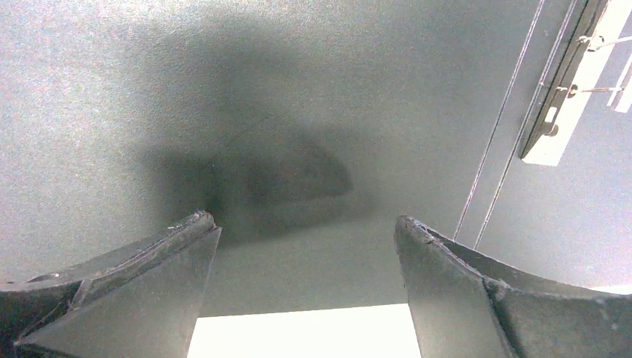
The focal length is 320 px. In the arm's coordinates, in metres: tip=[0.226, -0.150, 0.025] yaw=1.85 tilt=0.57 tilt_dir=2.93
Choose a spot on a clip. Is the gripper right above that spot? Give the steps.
Clip: pixel (566, 97)
Where the gripper would land: (295, 204)
Gap right in the image ≈ 0.157 m
Gap up in the image ≈ 0.048 m
Image right, in the arm's axes = (cos(yaw), sin(yaw)) = (cos(1.85), sin(1.85)) = (-0.276, 0.961)
Image up, in the arm's axes = (-sin(yaw), cos(yaw)) = (-0.961, -0.276)
Move = gap right × image right + gap up × image up = 0.157 × (-0.276, 0.961) + 0.048 × (-0.961, -0.276) = (-0.089, 0.138) m
Target = tip + move = (0.226, -0.150) + (-0.089, 0.138) = (0.137, -0.012) m
Length of the move = √((-0.089)² + 0.138²) = 0.164 m
Lined up (within 0.02 m)? 0.164 ≥ 0.02, so no
